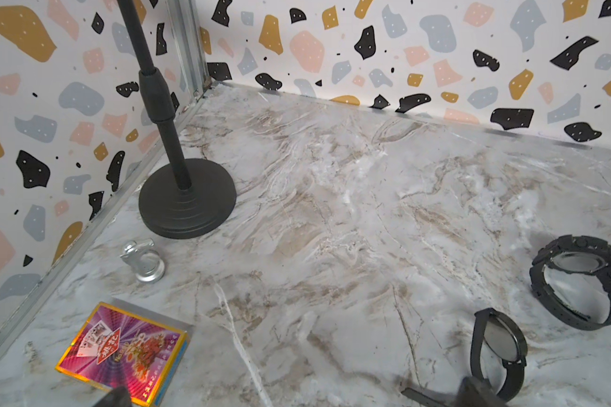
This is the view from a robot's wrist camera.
[INFO] the card box at column 125, row 356 approach depth from the gripper tips: 12.6 cm
[INFO] left/right shift for the card box at column 125, row 356: left by 13.6 cm
[INFO] the slim watch at column 499, row 351 axial distance ahead of gripper: 13.1 cm
[INFO] fingertips → the black stand at column 186, row 206: 29.6 cm
